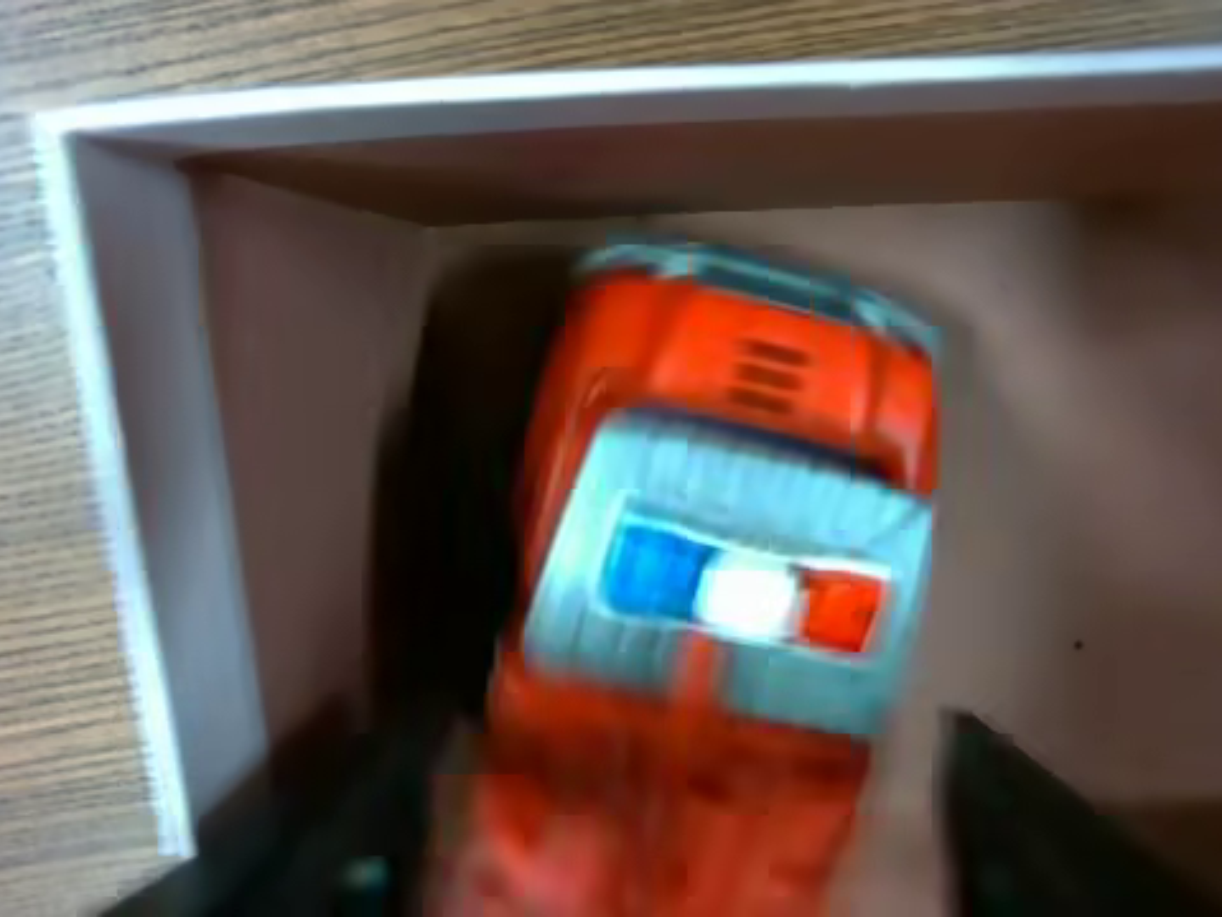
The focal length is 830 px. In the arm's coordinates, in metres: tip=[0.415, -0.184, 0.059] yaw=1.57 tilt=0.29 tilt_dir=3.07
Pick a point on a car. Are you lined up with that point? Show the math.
Car: pixel (726, 510)
Going straight down, the gripper lands at: (681, 753)
Error right in the image: about 0.005 m
Error up in the image: about 0.028 m
Image right, in the arm's axes = (cos(yaw), sin(yaw)) = (cos(1.57), sin(1.57)) = (0.001, 1.000)
Image up, in the arm's axes = (-sin(yaw), cos(yaw)) = (-1.000, 0.001)
Move = error right * image right + error up * image up = 0.005 * (0.001, 1.000) + 0.028 * (-1.000, 0.001) = (-0.028, 0.005) m
Target = tip + move = (0.415, -0.184) + (-0.028, 0.005) = (0.387, -0.179) m
Length of the move = sqrt((-0.028)^2 + 0.005^2) = 0.028 m
Lined up (within 0.02 m)? 0.028 >= 0.02, so no
